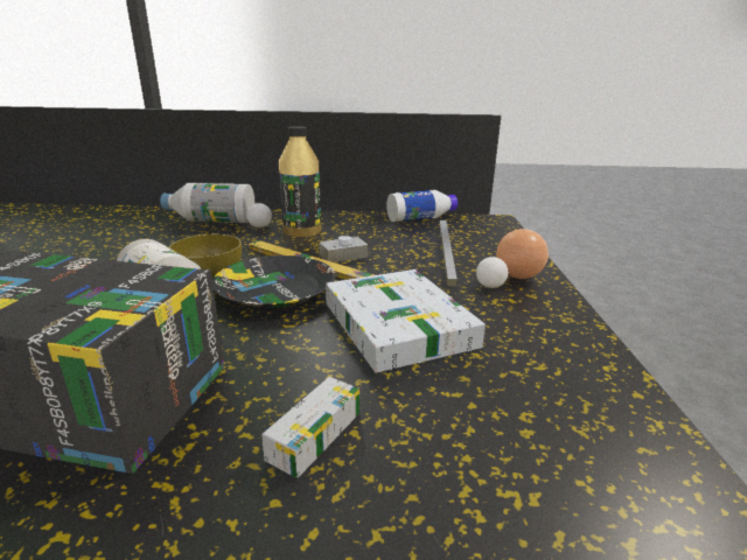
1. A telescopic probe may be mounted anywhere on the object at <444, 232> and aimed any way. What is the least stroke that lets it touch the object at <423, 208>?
2.9 centimetres
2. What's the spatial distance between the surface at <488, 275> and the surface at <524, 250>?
6.0 centimetres
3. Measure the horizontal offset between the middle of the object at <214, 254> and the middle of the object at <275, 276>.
12.4 centimetres
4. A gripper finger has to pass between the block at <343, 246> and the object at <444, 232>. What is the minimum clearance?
11.5 centimetres
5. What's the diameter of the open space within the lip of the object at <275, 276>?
14.4 centimetres
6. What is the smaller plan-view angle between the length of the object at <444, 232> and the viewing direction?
5°
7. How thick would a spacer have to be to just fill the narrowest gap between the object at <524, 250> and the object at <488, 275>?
0.7 centimetres
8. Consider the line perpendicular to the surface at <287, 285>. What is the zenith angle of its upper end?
0°
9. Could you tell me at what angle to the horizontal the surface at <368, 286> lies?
0°
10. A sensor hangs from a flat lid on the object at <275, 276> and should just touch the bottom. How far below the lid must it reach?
1.4 centimetres
